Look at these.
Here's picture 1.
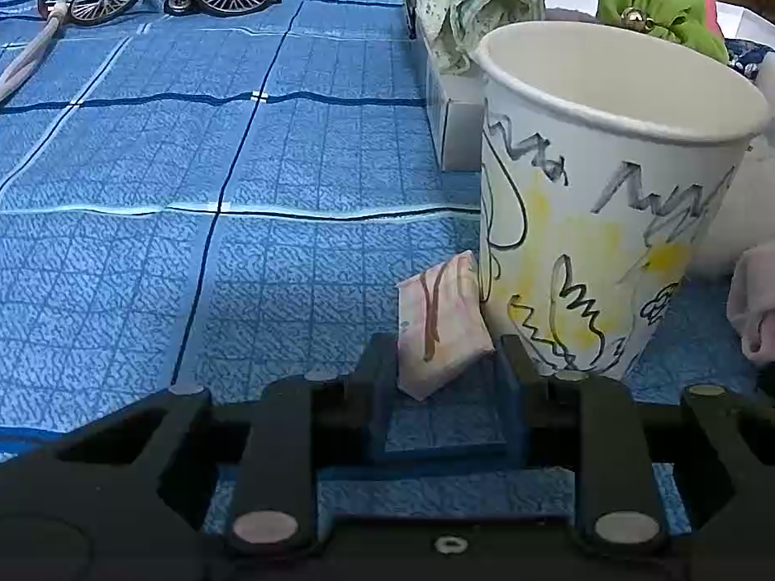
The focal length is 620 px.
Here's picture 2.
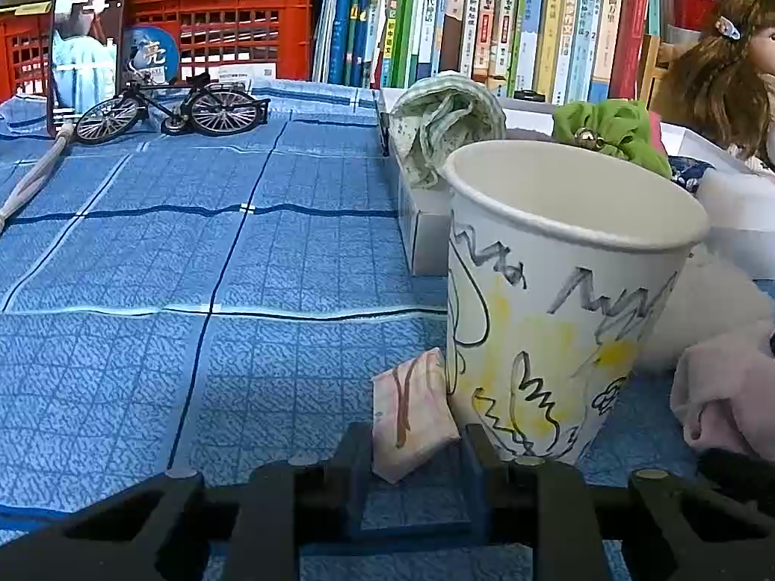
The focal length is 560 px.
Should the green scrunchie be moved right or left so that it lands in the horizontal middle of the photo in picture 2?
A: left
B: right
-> A
